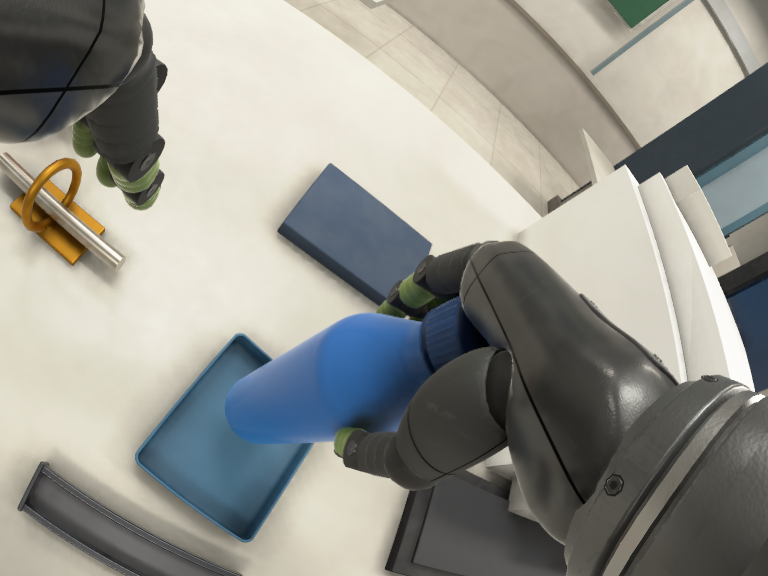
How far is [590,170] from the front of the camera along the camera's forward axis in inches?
83.77

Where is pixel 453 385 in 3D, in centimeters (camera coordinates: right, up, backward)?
(1.8, -2.5, -9.9)

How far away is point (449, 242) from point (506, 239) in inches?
8.45

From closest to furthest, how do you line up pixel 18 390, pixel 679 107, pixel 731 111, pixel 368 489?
1. pixel 18 390
2. pixel 368 489
3. pixel 731 111
4. pixel 679 107

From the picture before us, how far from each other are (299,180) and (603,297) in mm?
516

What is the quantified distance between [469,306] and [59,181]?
498 millimetres

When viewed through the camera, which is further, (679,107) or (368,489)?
(679,107)

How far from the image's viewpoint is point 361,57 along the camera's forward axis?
866mm

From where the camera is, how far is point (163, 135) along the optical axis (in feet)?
1.523

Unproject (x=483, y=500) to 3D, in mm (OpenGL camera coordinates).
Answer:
(145, -309, -500)

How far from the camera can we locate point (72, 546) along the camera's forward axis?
0.227m

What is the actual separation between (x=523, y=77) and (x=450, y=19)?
0.924m

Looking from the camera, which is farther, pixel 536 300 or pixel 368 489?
pixel 368 489

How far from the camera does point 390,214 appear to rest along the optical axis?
629mm

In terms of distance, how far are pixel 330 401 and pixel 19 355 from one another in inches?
13.92

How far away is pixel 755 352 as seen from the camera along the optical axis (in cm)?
82.4

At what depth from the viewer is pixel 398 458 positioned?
0.381 ft

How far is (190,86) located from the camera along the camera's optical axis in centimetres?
52.4

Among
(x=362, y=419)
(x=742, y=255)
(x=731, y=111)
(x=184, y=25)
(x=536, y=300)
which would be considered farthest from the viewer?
(x=742, y=255)

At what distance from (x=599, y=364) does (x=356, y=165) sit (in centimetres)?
65.1

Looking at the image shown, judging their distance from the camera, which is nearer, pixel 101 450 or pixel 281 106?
pixel 101 450

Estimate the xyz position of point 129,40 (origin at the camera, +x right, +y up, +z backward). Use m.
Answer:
(-0.040, 0.039, -0.044)

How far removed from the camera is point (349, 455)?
0.485 ft
